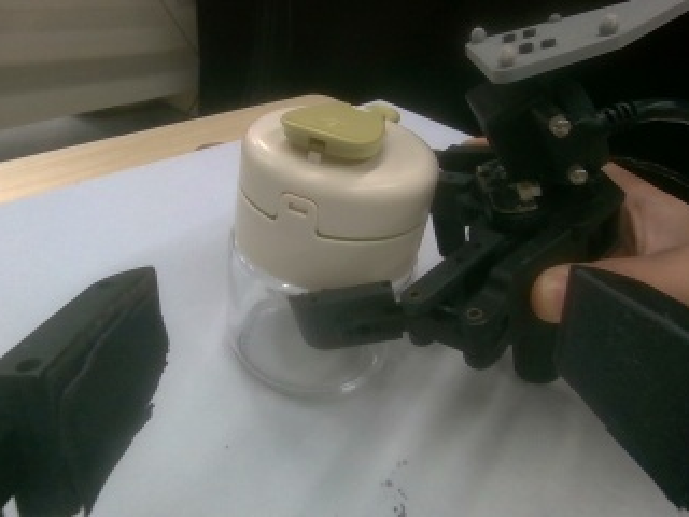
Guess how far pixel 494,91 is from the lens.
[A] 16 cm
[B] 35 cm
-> [A] 16 cm
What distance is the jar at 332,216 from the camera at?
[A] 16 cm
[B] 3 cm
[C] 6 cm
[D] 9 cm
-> [A] 16 cm
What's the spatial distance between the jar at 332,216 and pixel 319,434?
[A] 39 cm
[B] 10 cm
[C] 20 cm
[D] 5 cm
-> [B] 10 cm
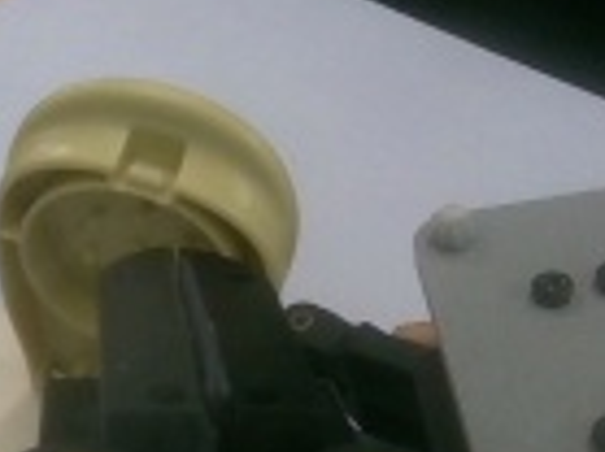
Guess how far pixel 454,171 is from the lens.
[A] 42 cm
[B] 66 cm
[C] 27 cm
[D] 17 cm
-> [A] 42 cm
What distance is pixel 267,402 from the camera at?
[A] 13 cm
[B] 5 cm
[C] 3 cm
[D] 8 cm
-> [D] 8 cm
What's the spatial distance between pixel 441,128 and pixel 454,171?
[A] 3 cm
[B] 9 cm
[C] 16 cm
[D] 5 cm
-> [A] 3 cm
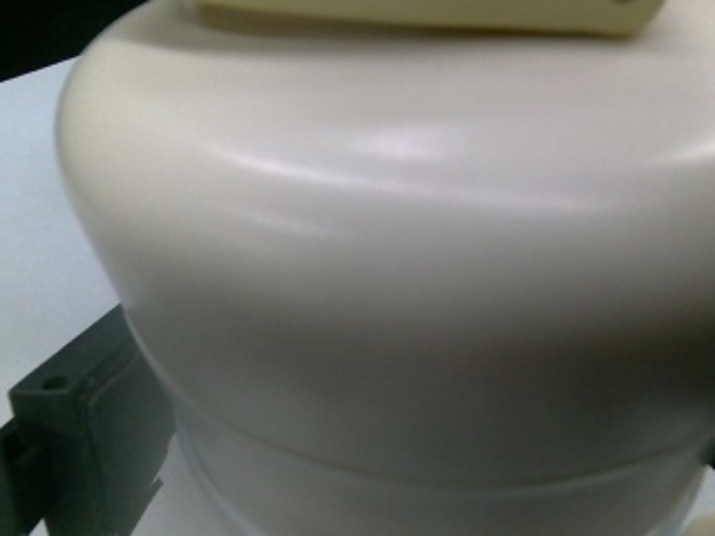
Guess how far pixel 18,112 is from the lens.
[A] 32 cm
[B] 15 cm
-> [A] 32 cm
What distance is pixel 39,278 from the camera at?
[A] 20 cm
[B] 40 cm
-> [A] 20 cm
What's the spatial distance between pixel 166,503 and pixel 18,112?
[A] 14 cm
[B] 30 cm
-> [B] 30 cm
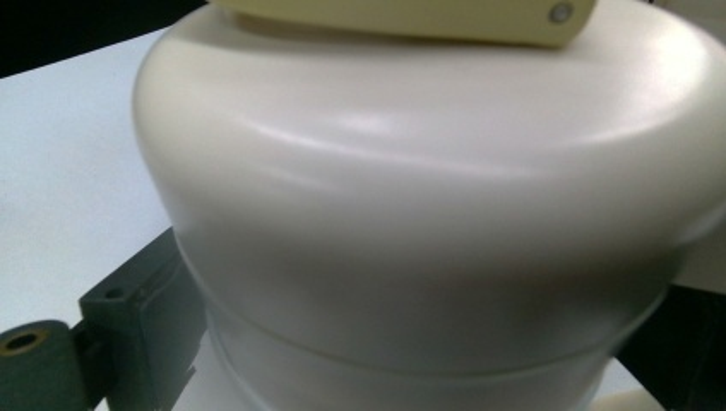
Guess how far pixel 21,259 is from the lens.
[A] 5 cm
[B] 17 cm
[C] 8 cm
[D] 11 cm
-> [B] 17 cm
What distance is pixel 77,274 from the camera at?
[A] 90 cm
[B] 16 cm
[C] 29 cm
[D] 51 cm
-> [B] 16 cm
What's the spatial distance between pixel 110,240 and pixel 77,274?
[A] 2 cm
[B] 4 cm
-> [A] 2 cm
